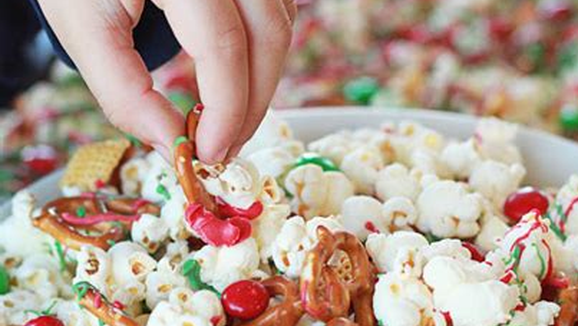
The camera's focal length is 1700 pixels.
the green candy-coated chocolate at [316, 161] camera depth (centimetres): 51.4
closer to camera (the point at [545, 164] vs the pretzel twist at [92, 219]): pretzel twist at [92, 219]
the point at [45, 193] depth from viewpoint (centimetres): 55.6
